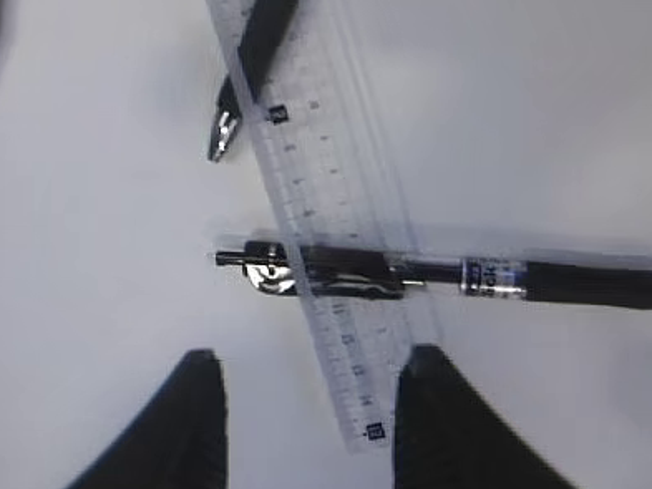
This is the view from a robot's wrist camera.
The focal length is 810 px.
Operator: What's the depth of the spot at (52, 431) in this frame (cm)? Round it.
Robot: Estimated at 28 cm.
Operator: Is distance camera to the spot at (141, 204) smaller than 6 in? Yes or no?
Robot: No
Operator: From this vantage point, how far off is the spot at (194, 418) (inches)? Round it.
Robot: Its depth is about 4 in.
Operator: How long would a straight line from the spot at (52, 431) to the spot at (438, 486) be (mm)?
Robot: I'd say 213 mm.
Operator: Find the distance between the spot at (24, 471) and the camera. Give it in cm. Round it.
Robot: About 28 cm from the camera.
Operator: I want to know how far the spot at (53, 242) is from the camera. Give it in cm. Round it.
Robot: Somewhere near 26 cm.
